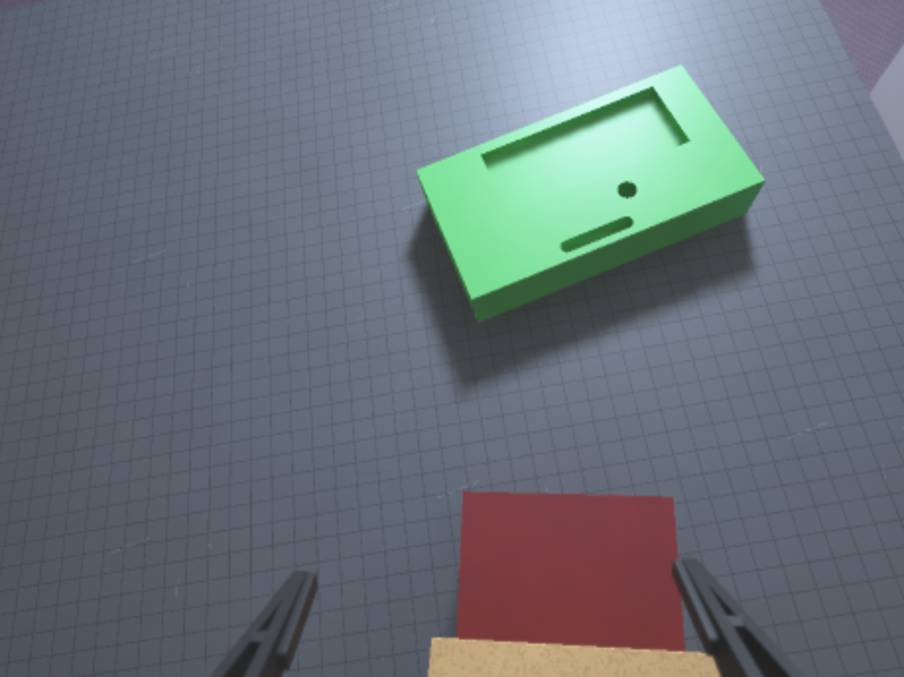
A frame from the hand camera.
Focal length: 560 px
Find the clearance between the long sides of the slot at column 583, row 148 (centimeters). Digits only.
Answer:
5
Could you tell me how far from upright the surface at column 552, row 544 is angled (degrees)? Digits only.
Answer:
90
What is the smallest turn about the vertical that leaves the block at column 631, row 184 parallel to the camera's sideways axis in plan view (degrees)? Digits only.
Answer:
20
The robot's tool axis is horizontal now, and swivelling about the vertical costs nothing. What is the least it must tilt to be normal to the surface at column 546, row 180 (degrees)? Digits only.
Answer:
90
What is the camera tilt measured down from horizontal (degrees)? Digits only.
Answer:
67
